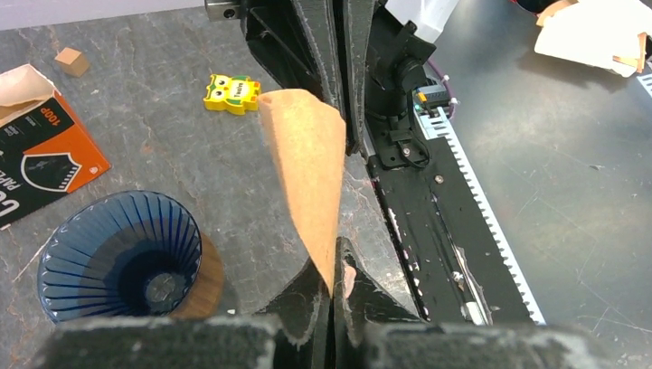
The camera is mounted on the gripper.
### Assess if the point at (267, 15) is at a larger distance from the camera than the point at (185, 192).
No

### How far does the point at (574, 193) lie from the point of view of this shot? Tell me briefly.
The point at (574, 193) is at a depth of 50.0 cm.

### what depth is the point at (165, 155) at
Answer in a sentence.
The image puts the point at (165, 155) at a depth of 50.3 cm.

### Give the depth of the point at (576, 214) relative to the camera. Answer in a sentence.
From the viewpoint of this photo, the point at (576, 214) is 48.5 cm away.

### Tell me the distance from the camera to the point at (399, 186). Tell me briefly.
The point at (399, 186) is at a depth of 49.4 cm.

### what depth is the point at (136, 109) at
Answer in a sentence.
The range from the camera to the point at (136, 109) is 53.5 cm.

